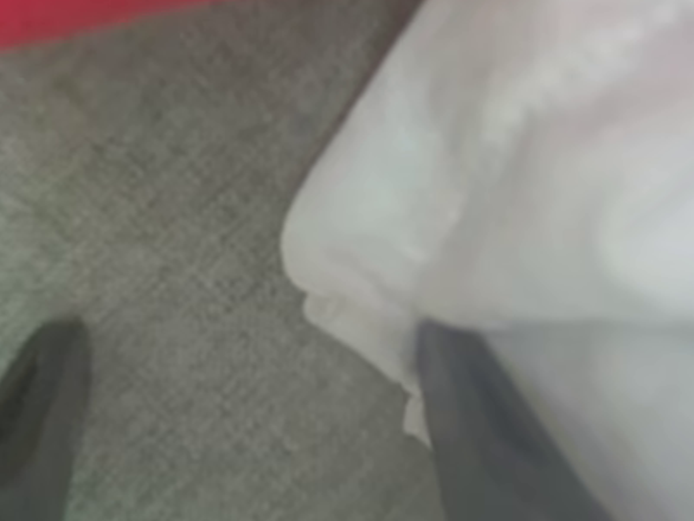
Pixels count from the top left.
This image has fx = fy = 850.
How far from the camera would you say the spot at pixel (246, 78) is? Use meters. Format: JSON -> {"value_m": 0.090}
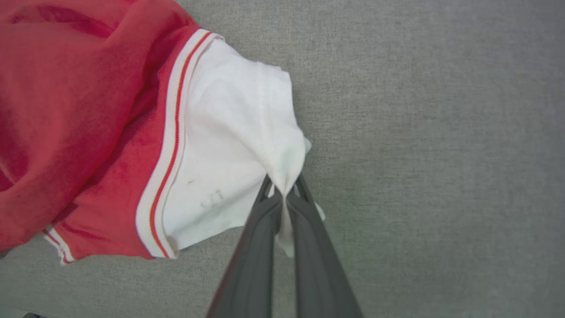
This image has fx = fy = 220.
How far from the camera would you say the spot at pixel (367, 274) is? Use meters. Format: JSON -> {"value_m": 0.129}
